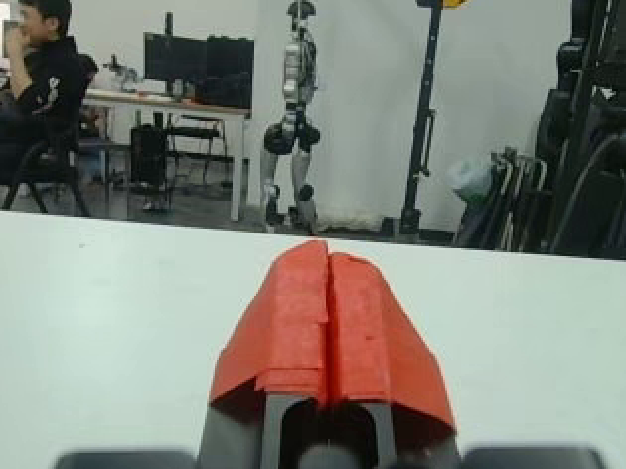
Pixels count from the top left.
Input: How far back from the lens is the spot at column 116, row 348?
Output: about 34.0 cm
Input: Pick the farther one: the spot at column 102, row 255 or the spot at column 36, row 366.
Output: the spot at column 102, row 255
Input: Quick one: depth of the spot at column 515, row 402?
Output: about 31.9 cm
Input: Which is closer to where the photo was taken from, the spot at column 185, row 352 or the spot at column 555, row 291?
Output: the spot at column 185, row 352
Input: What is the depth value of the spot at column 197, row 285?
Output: about 45.9 cm
